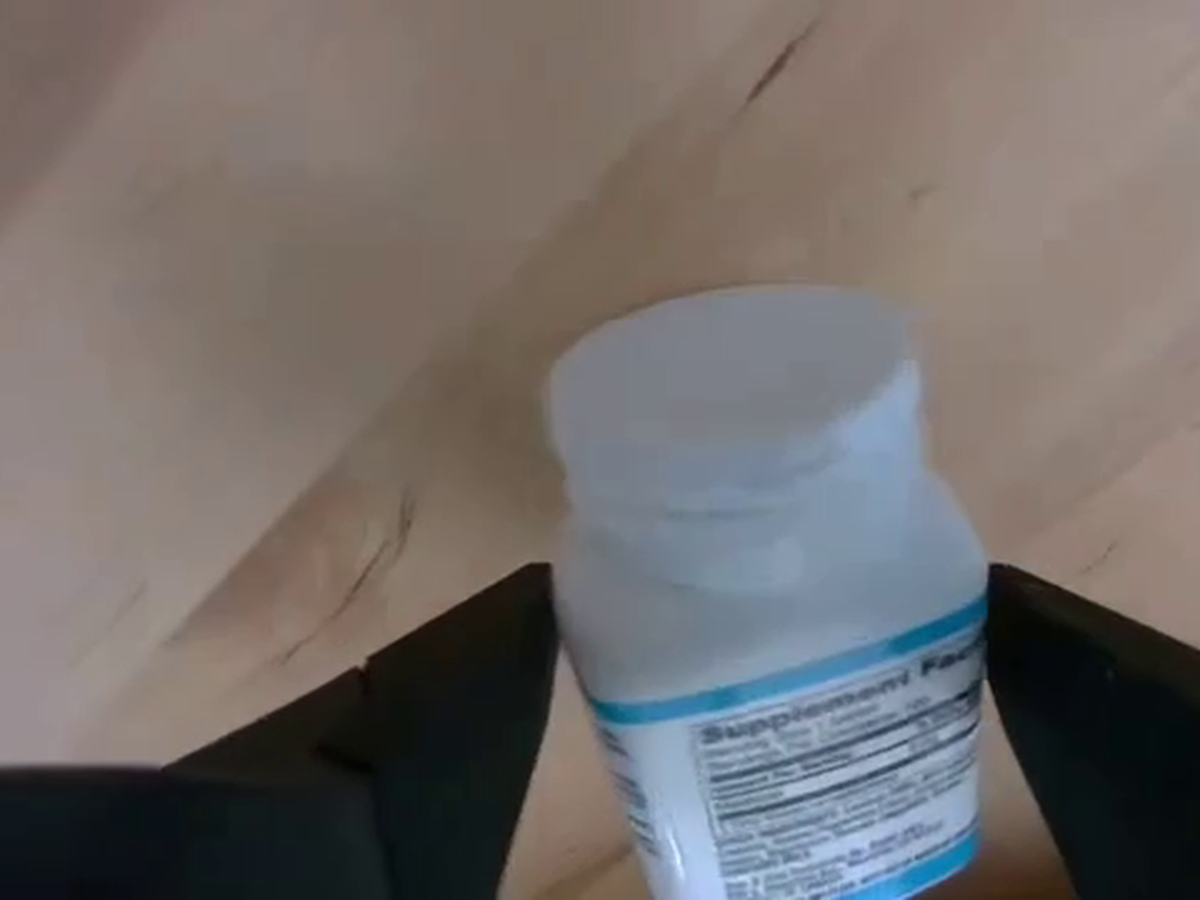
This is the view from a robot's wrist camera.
- Any idea how far the white bottle at (771, 566) is from the white cap at (743, 386) in cm?
= 2.0
- How long does the white cap measure from end to end in cm?
= 4.4
- How far away does the white cap sit from the point where this was shot in cm?
= 9.1
